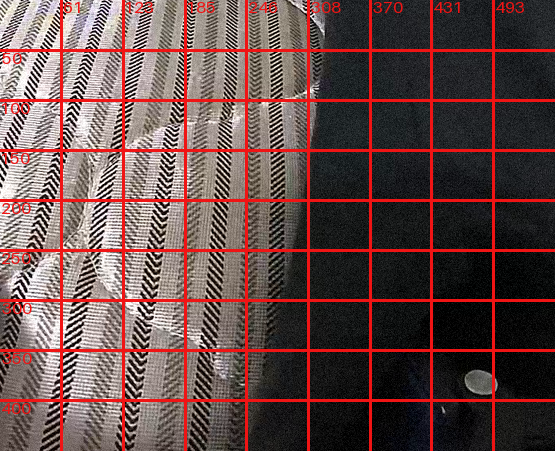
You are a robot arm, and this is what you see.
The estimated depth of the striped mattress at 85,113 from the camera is 135 millimetres.
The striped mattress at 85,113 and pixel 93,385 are 80 millimetres apart.
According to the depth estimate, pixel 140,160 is 132 millimetres from the camera.
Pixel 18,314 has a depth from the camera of 103 millimetres.
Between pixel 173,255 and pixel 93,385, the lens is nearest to pixel 93,385.
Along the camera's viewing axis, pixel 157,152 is 135 millimetres out.
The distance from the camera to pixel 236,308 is 119 millimetres.
